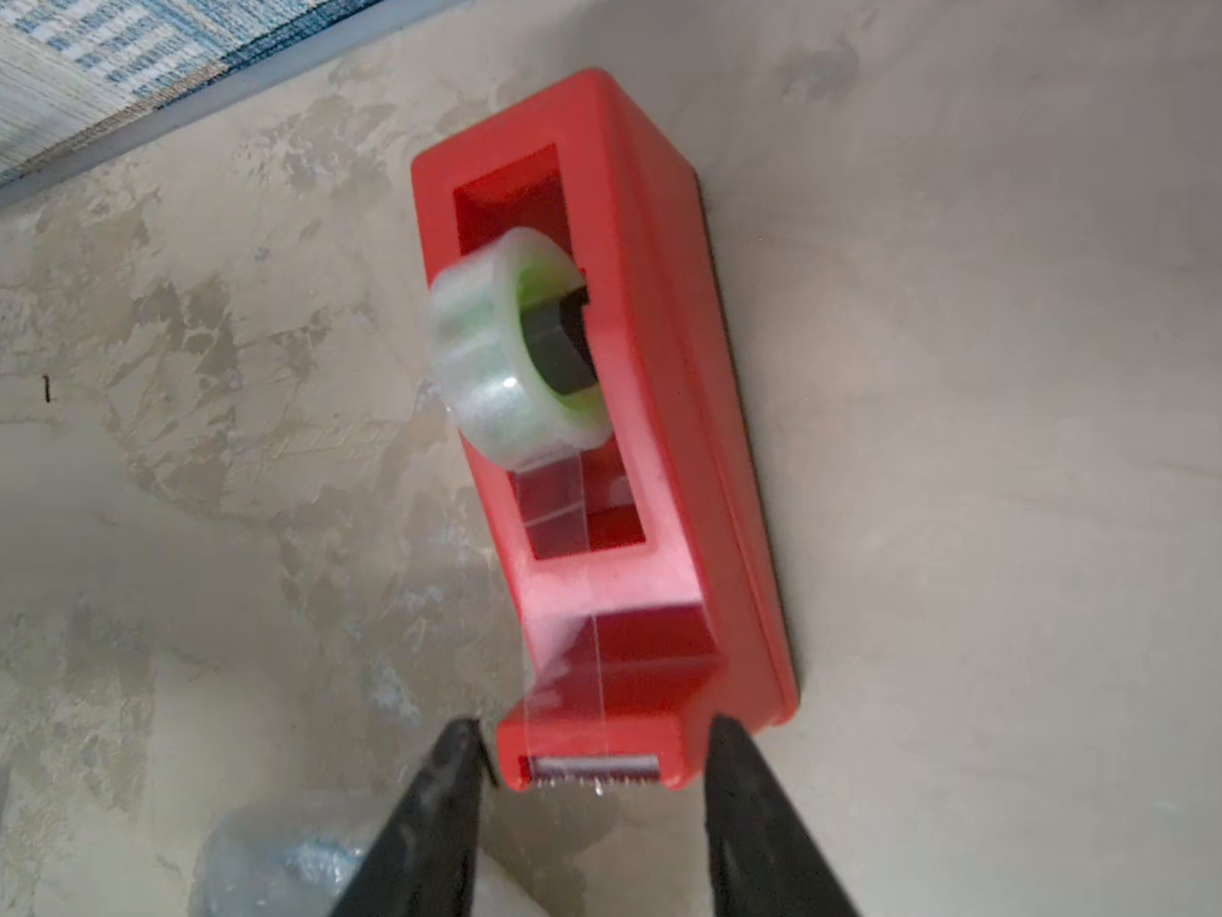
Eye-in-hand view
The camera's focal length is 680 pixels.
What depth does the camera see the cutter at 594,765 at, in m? around 0.139 m
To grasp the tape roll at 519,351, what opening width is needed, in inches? around 1.2 in
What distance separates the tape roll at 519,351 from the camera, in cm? around 14.3 cm
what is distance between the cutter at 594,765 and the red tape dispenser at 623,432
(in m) around 0.064 m
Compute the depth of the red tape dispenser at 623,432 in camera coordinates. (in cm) around 15.0 cm
